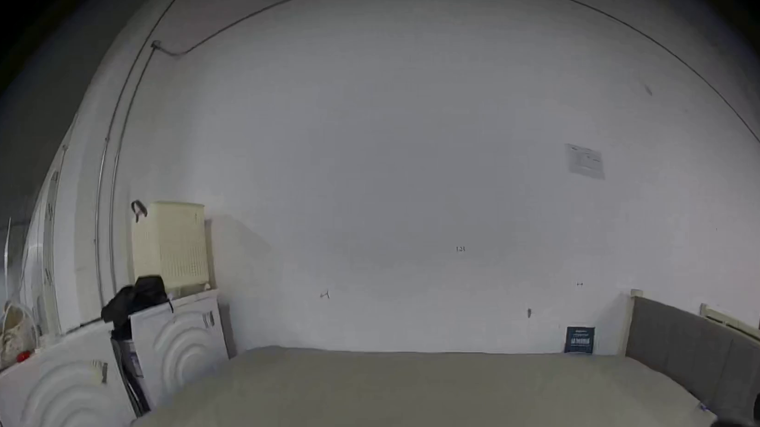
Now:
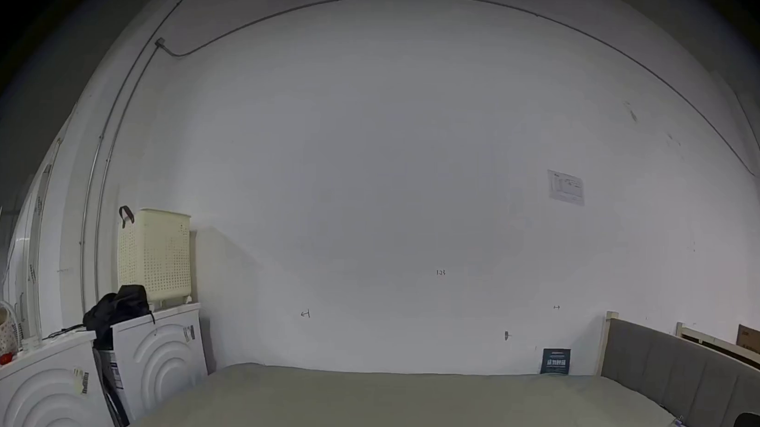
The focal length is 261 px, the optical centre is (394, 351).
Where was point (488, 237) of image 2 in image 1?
[508, 213]
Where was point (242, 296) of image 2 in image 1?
[259, 281]
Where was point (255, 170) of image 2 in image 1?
[266, 156]
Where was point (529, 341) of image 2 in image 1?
[552, 320]
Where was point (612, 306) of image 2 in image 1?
[636, 284]
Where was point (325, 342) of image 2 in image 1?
[344, 323]
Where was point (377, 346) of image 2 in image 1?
[397, 326]
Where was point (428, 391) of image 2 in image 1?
[449, 371]
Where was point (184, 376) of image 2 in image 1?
[205, 361]
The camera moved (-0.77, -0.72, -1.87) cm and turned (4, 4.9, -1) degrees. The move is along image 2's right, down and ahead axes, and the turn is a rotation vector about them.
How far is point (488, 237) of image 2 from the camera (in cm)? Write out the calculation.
In image 1: (508, 213)
Lens distortion: too large to triangulate
Depth by eye ≈ 106.9 cm
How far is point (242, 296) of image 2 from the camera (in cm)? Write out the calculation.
In image 1: (259, 281)
Lens distortion: too large to triangulate
Depth by eye ≈ 119.1 cm
